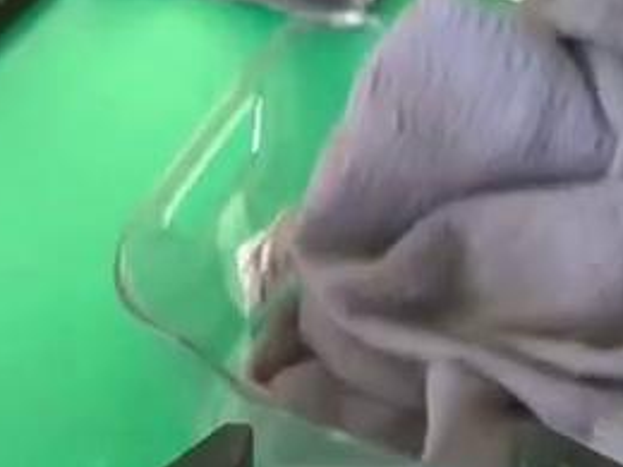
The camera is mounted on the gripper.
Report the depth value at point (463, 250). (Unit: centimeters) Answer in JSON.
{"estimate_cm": 26.7}

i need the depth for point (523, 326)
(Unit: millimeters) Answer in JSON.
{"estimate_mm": 257}

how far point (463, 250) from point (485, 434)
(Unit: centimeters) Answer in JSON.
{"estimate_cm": 6.3}

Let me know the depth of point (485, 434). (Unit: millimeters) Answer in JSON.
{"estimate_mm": 241}

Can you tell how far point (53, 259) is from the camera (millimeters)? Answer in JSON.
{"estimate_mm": 369}

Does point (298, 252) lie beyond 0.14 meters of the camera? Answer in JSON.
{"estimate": true}

